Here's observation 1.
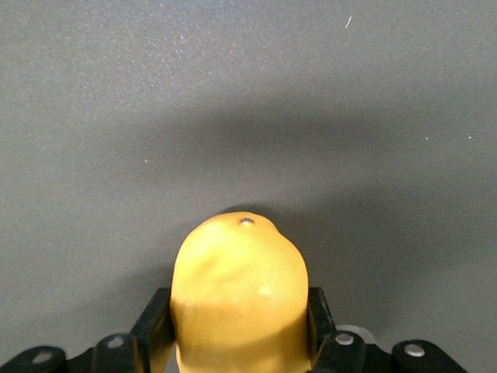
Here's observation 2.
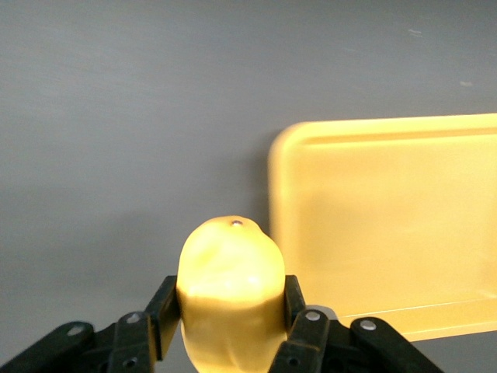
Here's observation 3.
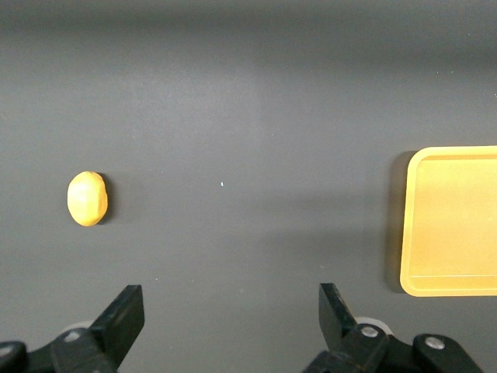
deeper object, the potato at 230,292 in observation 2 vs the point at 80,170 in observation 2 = the point at 80,170 in observation 2
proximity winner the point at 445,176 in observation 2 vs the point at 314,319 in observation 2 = the point at 314,319 in observation 2
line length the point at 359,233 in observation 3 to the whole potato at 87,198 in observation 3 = 18.5 in
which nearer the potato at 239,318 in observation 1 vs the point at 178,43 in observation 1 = the potato at 239,318 in observation 1
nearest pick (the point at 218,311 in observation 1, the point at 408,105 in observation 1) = the point at 218,311 in observation 1
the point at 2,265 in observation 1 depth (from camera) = 7.0 in
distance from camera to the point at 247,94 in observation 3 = 19.7 in
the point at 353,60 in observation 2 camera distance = 11.7 in
